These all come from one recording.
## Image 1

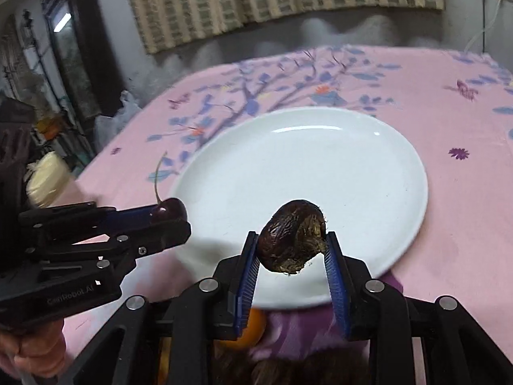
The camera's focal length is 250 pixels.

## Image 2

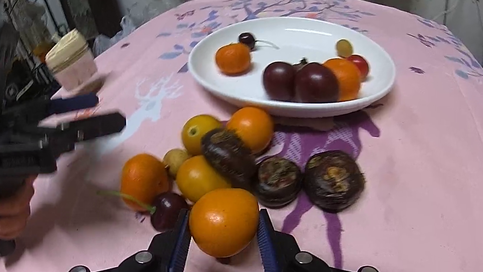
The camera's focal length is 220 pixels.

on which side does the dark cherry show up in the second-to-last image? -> left
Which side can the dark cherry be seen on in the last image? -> right
